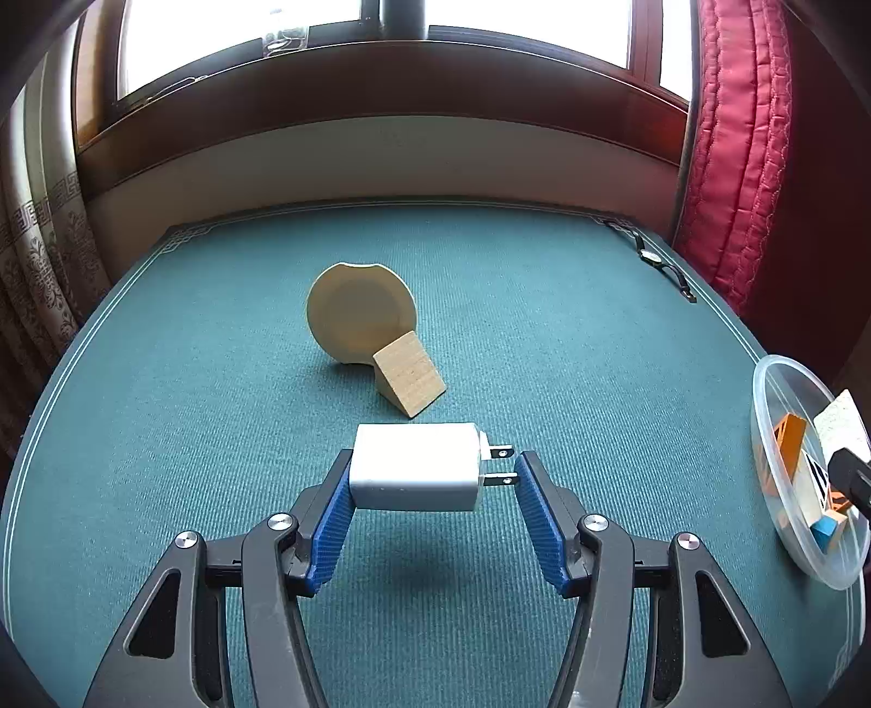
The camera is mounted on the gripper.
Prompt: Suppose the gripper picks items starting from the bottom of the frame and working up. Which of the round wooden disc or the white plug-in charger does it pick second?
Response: the round wooden disc

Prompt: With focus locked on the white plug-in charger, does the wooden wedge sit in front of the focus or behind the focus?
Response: behind the focus

